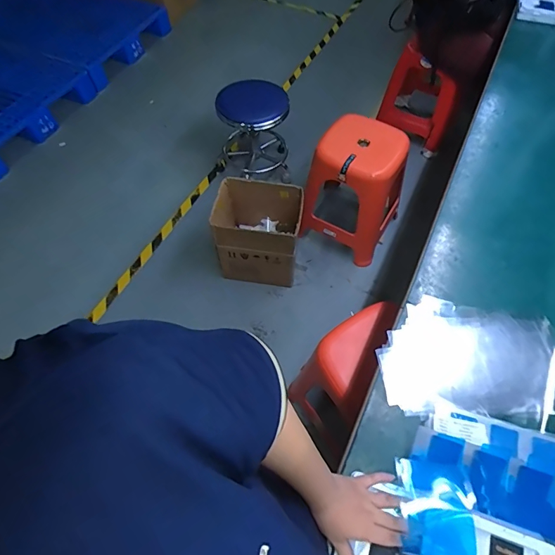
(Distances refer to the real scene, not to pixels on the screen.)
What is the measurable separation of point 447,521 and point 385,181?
3.340ft

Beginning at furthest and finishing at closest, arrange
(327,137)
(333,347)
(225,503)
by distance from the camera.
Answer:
(327,137), (333,347), (225,503)

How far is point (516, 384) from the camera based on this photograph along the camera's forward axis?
2.227ft

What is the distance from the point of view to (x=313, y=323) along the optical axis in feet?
4.99

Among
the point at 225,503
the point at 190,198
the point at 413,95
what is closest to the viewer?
the point at 225,503

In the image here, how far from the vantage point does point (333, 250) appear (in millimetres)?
1641

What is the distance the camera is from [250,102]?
1.57 m

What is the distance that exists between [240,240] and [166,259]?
0.33m

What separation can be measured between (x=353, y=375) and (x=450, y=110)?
136.9 centimetres

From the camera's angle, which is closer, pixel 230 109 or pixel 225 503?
pixel 225 503

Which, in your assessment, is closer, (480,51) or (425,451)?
(425,451)

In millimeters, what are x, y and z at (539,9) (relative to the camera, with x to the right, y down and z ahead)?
(863, -884, 1244)

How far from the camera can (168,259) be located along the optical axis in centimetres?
150.0

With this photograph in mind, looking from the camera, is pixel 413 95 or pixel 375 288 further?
pixel 413 95

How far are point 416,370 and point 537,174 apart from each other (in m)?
0.83

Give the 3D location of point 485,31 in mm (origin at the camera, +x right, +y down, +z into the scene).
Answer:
(780, -927, 1426)

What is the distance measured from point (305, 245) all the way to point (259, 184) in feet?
1.20

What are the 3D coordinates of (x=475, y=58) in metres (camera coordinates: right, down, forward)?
(0.790, -0.872, 1.516)

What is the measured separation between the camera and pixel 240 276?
1.51 m

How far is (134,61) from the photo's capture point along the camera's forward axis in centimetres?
230.5

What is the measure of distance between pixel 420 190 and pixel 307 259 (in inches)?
27.92

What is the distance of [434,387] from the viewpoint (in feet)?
3.73

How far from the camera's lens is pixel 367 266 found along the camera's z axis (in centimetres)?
160.2
